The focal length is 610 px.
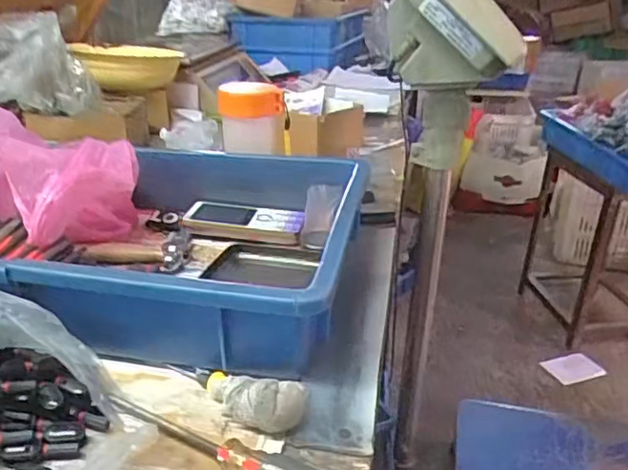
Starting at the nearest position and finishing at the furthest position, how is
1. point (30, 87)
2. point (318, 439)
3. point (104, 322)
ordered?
point (318, 439) < point (104, 322) < point (30, 87)

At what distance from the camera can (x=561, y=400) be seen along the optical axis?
4.697 feet

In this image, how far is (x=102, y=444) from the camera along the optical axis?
35.6 centimetres

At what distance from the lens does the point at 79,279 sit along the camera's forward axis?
39.1cm

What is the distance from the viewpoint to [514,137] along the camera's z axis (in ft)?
8.03

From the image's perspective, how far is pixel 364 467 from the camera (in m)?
0.35

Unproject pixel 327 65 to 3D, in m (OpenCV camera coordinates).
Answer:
(0.032, -0.424, 1.540)

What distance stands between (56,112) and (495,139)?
1884mm

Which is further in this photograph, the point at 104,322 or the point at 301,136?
the point at 301,136

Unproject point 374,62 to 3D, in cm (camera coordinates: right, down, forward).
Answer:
(16.4, -46.8, 167.5)

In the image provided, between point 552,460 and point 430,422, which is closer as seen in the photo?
point 552,460

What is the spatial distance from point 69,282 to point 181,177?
0.873ft

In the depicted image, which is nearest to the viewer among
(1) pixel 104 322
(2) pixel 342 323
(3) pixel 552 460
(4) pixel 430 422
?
(1) pixel 104 322

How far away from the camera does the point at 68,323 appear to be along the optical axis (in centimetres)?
42.0

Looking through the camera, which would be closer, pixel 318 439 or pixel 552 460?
pixel 318 439

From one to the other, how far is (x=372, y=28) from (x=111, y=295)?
154.5 cm

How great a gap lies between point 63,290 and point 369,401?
21.5 cm

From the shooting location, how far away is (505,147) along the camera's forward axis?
2.38m

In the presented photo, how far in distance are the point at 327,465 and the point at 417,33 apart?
1.637 ft

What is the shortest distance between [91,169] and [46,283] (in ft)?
0.41

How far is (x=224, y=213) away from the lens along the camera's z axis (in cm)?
64.9

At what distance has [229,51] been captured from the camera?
1.35 metres

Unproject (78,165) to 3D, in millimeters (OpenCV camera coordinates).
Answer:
(-188, -56, 481)
